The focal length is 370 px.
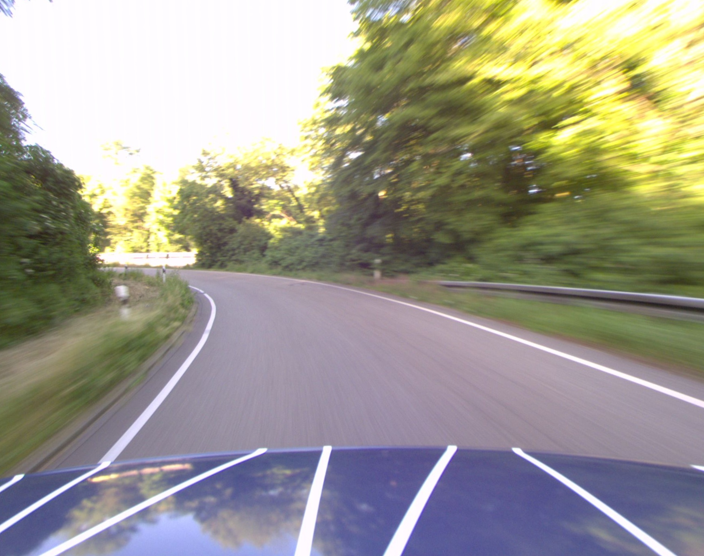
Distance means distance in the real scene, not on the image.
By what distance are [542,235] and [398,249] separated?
769 centimetres

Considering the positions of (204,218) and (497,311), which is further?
(204,218)

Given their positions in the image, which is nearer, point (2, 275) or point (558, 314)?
point (558, 314)

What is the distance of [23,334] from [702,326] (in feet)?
40.5

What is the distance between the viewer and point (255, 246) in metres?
29.9

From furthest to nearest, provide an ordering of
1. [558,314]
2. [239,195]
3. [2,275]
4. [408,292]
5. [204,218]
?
[239,195], [204,218], [408,292], [2,275], [558,314]

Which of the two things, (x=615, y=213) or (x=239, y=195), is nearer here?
(x=615, y=213)

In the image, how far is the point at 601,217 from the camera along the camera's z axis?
8.68m

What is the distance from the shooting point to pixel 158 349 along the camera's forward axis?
6.67 m

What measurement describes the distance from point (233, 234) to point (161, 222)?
51.9 metres

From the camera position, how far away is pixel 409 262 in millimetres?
15452

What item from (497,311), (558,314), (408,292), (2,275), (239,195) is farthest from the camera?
(239,195)

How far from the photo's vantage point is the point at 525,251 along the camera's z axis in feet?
31.4

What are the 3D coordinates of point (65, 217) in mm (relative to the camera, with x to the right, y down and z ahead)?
(-10560, -2251, 12778)

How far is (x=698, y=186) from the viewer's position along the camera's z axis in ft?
29.4

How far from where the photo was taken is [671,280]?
24.0 ft

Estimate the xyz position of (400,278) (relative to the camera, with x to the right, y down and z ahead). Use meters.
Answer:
(1.83, -0.01, 14.68)

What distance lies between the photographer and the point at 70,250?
12970 mm

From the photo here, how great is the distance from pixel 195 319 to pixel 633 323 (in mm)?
9724

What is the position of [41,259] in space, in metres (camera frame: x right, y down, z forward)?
(-9.65, -0.57, 10.79)

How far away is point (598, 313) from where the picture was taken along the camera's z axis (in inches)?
236

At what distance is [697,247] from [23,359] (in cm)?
1289

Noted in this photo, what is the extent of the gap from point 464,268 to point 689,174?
18.4 feet
